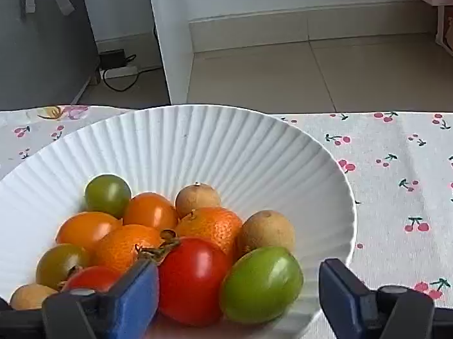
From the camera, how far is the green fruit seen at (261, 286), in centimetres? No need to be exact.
17 cm
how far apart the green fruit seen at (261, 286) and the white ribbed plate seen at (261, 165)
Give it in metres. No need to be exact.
0.11 m
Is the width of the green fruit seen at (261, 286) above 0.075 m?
No
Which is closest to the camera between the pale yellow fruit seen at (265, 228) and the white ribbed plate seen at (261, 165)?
The pale yellow fruit
